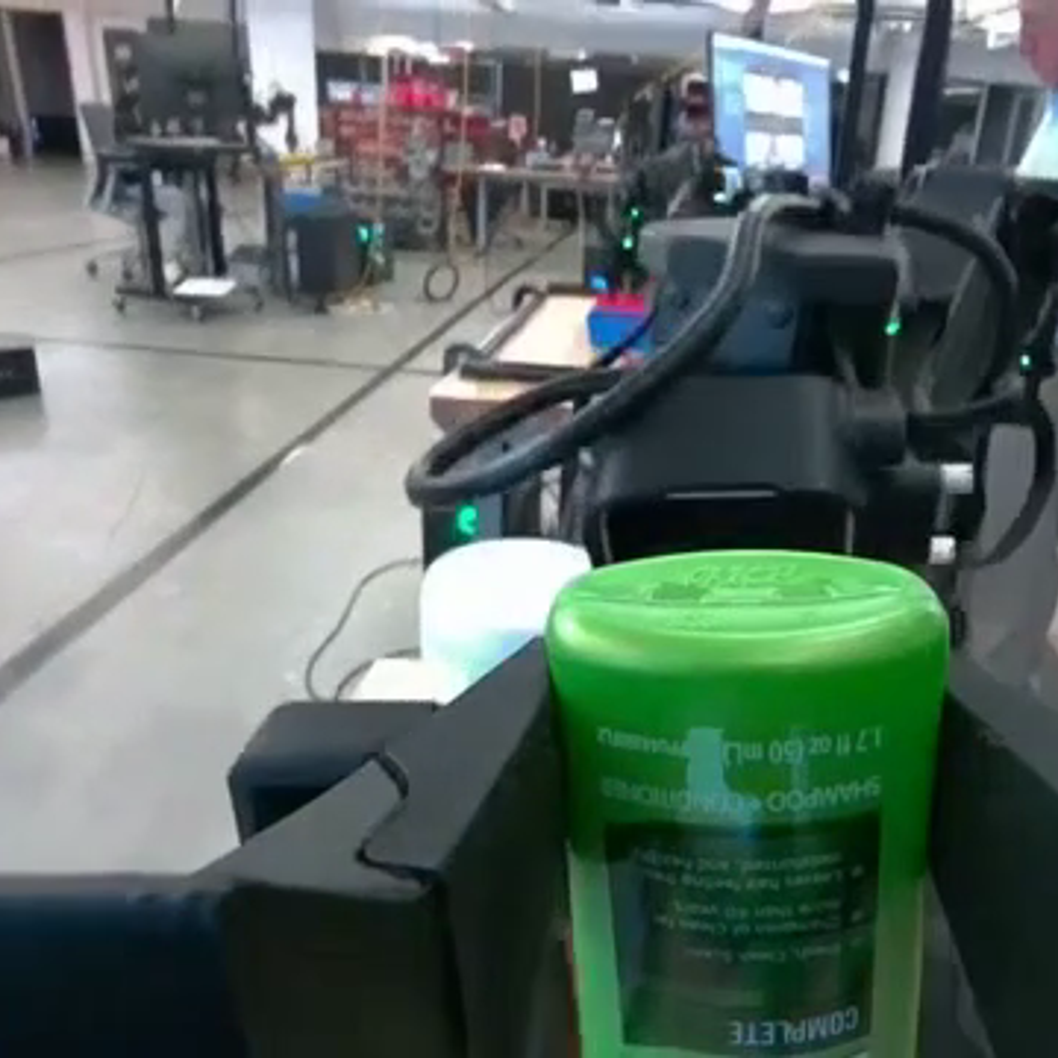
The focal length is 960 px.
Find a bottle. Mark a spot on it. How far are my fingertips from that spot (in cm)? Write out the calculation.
Where the fingertips would meet: pixel (738, 703), depth ≈ 11.0 cm
Bottle: pixel (745, 662), depth ≈ 8.4 cm
Forward = object depth - fingertip depth = 8.4 - 11.0 = -2.6 cm
Right of the fingertips ≈ -0.2 cm
Down from the fingertips ≈ -0.8 cm
Straight-line distance = √(forward² + right² + down²) = √((-2.6)² + (-0.2)² + (-0.8)²) = 2.7 cm
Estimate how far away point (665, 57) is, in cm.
562.2
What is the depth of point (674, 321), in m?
0.227
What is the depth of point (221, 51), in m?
5.168
